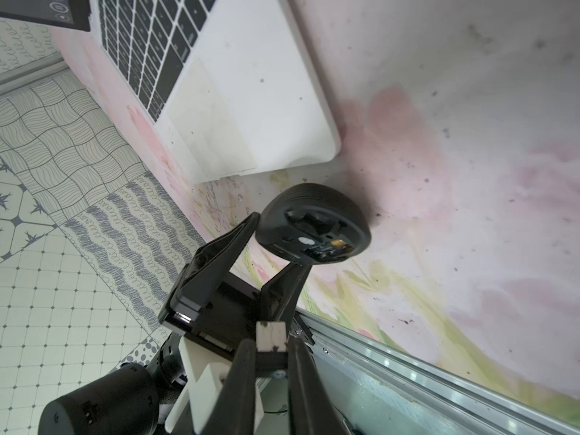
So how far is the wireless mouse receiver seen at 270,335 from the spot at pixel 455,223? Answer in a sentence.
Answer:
The distance from the wireless mouse receiver seen at 270,335 to the spot at pixel 455,223 is 9.5 centimetres.
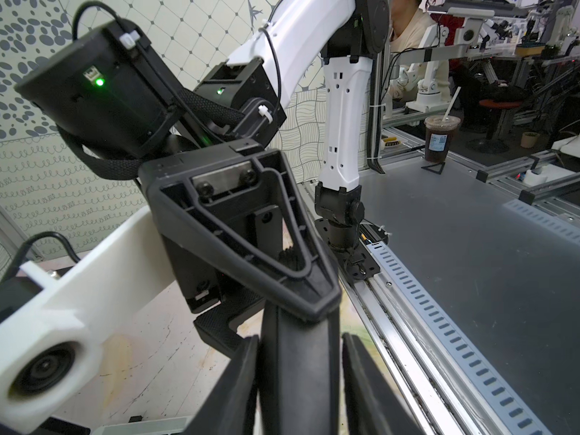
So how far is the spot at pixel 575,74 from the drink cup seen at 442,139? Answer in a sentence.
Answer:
The distance from the spot at pixel 575,74 to the drink cup seen at 442,139 is 273.5 centimetres.
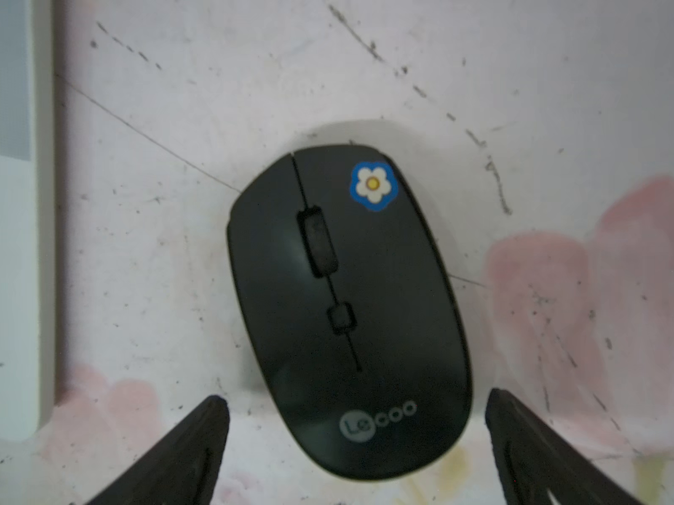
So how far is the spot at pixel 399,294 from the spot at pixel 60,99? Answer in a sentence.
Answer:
The distance from the spot at pixel 399,294 to the spot at pixel 60,99 is 11.8 centimetres.
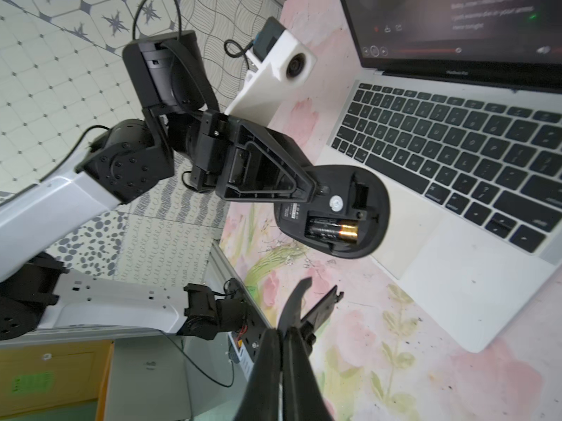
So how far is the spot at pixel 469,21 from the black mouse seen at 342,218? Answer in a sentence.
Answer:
The distance from the spot at pixel 469,21 to the black mouse seen at 342,218 is 21.6 centimetres.
